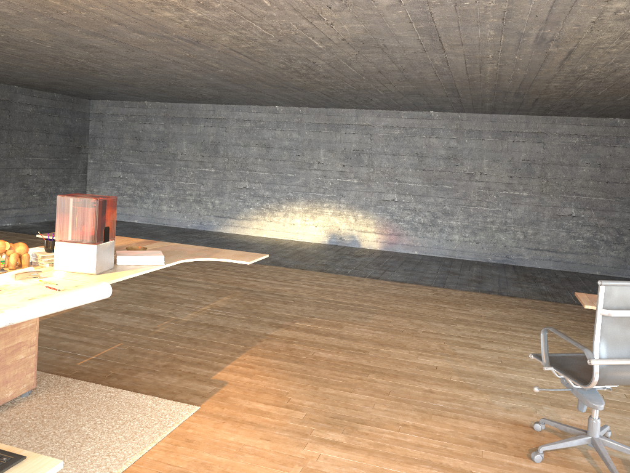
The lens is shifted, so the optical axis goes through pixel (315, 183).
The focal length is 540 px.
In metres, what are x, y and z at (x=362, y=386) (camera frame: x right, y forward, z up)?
(0.32, 3.68, -1.37)

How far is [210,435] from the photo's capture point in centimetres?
291

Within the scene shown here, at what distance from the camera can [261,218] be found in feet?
35.6

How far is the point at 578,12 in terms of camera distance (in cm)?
334

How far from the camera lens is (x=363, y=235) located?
33.5 feet

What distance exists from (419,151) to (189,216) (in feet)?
16.1

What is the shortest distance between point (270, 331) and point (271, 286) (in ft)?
5.47

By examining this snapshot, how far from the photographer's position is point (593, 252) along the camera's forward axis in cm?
906

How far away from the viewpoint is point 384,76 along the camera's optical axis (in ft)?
20.3

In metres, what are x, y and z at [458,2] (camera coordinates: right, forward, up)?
(0.87, 3.29, 1.10)

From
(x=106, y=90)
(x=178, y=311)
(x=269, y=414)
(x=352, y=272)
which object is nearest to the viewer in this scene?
(x=269, y=414)

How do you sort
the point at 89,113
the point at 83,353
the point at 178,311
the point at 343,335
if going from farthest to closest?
the point at 89,113, the point at 178,311, the point at 343,335, the point at 83,353

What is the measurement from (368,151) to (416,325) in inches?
211

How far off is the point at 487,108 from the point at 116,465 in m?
7.63

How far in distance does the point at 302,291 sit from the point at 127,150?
23.1 feet

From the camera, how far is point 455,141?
9.69 meters

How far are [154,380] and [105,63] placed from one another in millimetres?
4400

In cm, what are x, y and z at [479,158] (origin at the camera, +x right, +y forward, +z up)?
(290, 957, 44)

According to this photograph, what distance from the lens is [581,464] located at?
286 cm

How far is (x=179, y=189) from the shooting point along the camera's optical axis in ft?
37.3

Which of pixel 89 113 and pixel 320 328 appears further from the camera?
pixel 89 113

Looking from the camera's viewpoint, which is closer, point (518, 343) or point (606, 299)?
point (606, 299)

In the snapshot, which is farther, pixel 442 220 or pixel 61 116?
pixel 61 116
